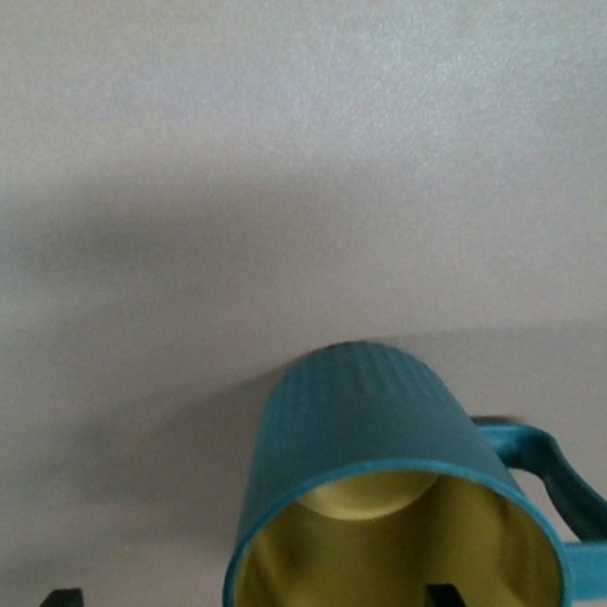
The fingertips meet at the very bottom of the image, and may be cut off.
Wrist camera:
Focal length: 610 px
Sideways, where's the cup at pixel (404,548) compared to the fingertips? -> 2.0 in right
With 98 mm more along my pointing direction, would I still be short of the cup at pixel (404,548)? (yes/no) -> No
